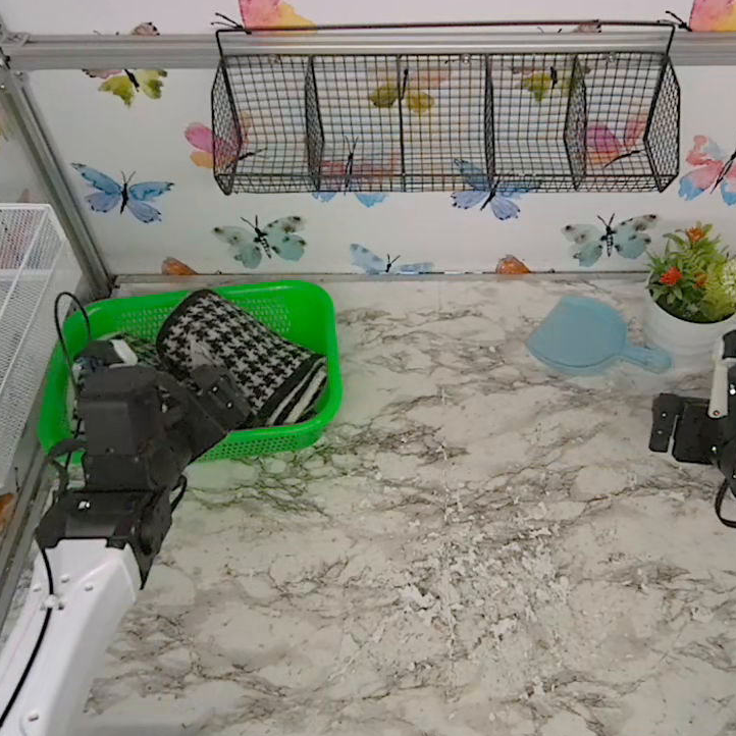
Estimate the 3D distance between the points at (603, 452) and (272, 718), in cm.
52.0
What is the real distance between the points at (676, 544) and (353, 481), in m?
0.41
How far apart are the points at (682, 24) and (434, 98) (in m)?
0.32
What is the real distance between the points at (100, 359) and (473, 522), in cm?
48.7
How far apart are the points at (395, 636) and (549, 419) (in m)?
0.36
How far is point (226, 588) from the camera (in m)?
0.91
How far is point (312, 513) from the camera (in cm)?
97.2
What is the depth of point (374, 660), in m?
0.86
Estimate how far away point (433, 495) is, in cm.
99.0
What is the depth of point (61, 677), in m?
0.47
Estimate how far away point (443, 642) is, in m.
0.87
